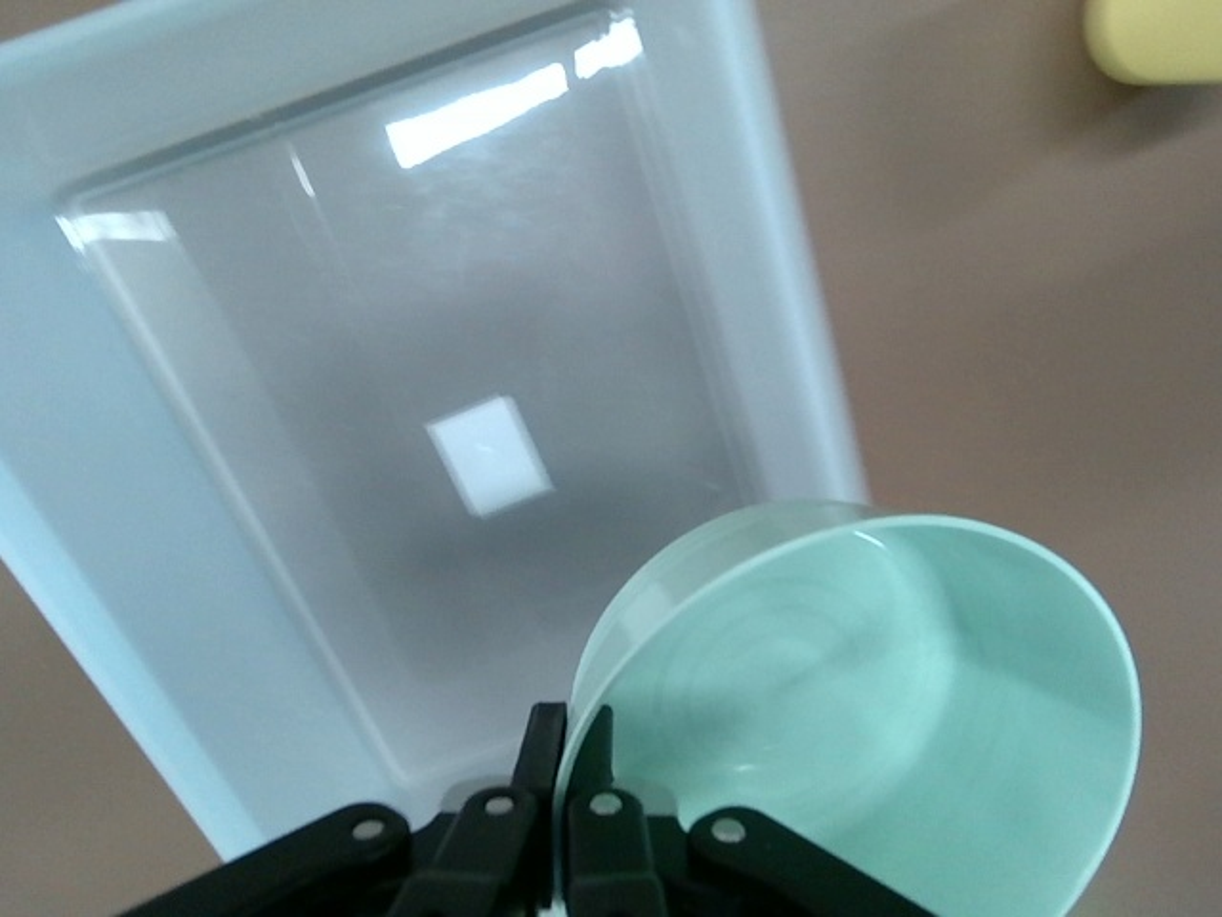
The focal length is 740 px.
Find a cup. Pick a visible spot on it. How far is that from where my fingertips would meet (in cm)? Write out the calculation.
Where the fingertips would meet: pixel (570, 746), depth: about 16.4 cm
Cup: pixel (905, 686), depth: about 19.6 cm
Forward = object depth - fingertip depth = 19.6 - 16.4 = 3.2 cm
Right of the fingertips: about 8.7 cm
Down from the fingertips: about -0.4 cm
Total distance = sqrt(forward^2 + right^2 + down^2) = sqrt(3.2^2 + 8.7^2 + (-0.4)^2) = 9.3 cm
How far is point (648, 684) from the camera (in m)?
0.188
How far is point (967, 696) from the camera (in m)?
0.189
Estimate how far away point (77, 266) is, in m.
0.275
